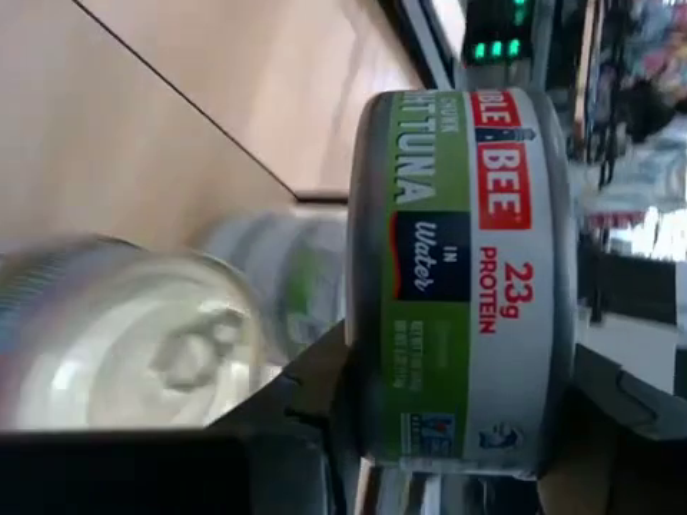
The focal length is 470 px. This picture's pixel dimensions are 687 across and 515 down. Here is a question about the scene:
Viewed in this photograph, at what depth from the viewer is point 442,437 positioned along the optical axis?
0.253 ft

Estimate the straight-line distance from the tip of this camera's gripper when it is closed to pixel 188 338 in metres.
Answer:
0.08

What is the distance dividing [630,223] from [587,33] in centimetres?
157.9

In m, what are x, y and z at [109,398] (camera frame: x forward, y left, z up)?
(0.133, 0.063, -0.038)

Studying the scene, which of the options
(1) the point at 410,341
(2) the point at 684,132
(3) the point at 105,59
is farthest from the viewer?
(2) the point at 684,132

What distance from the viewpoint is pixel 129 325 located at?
137 mm

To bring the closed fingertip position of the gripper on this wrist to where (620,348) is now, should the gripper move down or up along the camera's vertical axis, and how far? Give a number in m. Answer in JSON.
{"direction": "down", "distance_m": 0.757}

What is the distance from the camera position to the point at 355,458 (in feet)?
0.29

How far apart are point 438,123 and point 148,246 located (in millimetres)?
190

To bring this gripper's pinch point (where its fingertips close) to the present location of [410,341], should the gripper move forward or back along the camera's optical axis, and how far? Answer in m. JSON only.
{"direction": "back", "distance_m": 0.034}

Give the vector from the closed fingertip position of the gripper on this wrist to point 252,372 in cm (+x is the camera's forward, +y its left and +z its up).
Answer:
(7.1, 5.4, -2.4)

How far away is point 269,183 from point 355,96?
21.0cm

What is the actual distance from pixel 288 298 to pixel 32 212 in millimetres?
105

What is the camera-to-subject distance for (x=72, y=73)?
198mm

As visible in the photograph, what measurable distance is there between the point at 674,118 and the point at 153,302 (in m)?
4.33

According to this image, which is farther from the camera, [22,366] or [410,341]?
[22,366]

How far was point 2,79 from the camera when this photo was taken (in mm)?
179

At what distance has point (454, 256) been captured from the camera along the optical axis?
2.82 inches

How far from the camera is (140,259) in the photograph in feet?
0.48

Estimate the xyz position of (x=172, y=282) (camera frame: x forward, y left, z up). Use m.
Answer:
(0.150, 0.052, -0.008)

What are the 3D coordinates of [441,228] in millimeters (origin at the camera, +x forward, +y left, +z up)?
(73, -16, 5)

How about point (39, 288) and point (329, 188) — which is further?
point (329, 188)

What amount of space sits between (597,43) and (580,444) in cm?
441.9

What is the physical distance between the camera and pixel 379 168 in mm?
79

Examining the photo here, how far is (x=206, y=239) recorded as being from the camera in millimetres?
262

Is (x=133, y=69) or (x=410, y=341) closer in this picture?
(x=410, y=341)

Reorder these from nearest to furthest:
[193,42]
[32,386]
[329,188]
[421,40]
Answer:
[32,386], [193,42], [329,188], [421,40]
